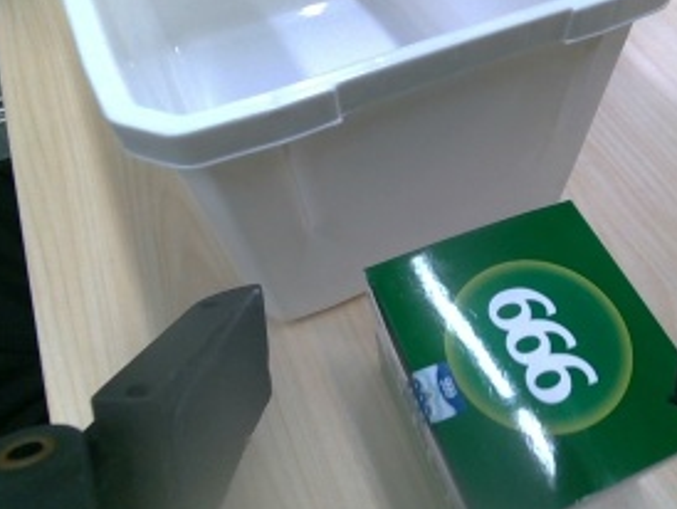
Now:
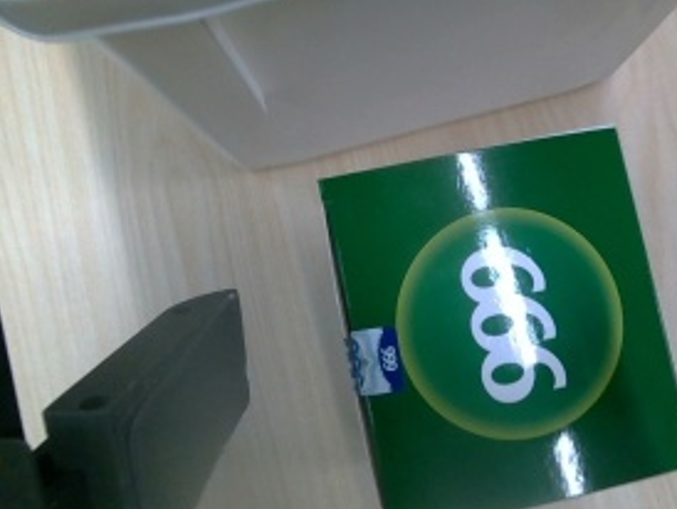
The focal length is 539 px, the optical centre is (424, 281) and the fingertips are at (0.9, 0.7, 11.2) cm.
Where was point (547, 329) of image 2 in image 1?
[568, 341]
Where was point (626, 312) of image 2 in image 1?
[627, 322]
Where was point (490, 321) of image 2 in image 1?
[522, 342]
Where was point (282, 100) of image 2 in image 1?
[326, 231]
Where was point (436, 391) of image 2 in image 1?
[492, 404]
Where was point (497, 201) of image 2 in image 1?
[502, 257]
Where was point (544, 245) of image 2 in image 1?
[548, 282]
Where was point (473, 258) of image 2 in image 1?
[495, 299]
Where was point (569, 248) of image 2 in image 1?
[568, 282]
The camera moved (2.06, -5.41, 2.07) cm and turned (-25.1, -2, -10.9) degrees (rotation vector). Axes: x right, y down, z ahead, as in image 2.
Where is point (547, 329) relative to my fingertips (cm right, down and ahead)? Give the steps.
Same point in image 1: (568, 341)
Lens distortion: small
Without the rotation = (568, 341) rotated by (25.1, 2, 10.9) degrees = (603, 129)
Parallax in y = 129 − 329 = -200 px
Pixels from centre = 129 − 281 = -152 px
Depth = (focal length × move down − pixels from centre × move ahead) ÷ parallax = (539 × (-5.41) − (-152) × 2.07) ÷ (-200) = (-2915.99 − (-314.64)) ÷ (-200) = -2601.35 ÷ (-200) = 13.0 cm
Right of the camera = (x − centre x) × depth ÷ focal length = (547 − 424) × 13.0 ÷ 539 = 3.0 cm
Down from the camera = (y − centre y) × depth ÷ focal length = (329 − 281) × 13.0 ÷ 539 = 1.2 cm
From the fingertips = (right, down, depth) − fingertips = (3.0, 1.2, 13.0) − (0.9, 0.7, 11.2) = (2.1, 0.5, 1.8) cm
Is that point where the fingertips would close? no
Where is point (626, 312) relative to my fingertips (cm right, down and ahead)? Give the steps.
Same point in image 1: (627, 322)
Lens distortion: small
Without the rotation = (627, 322) rotated by (25.1, 2, 10.9) degrees = (671, 121)
Parallax in y = 121 − 312 = -191 px
Pixels from centre = 121 − 281 = -160 px
Depth = (focal length × move down − pixels from centre × move ahead) ÷ parallax = (539 × (-5.41) − (-160) × 2.07) ÷ (-191) = (-2915.99 − (-331.2)) ÷ (-191) = -2584.79 ÷ (-191) = 13.5 cm
Right of the camera = (x − centre x) × depth ÷ focal length = (626 − 424) × 13.5 ÷ 539 = 5.1 cm
Down from the camera = (y − centre y) × depth ÷ focal length = (312 − 281) × 13.5 ÷ 539 = 0.8 cm
From the fingertips = (right, down, depth) − fingertips = (5.1, 0.8, 13.5) − (0.9, 0.7, 11.2) = (4.2, 0.1, 2.3) cm
Is that point where the fingertips would close? no
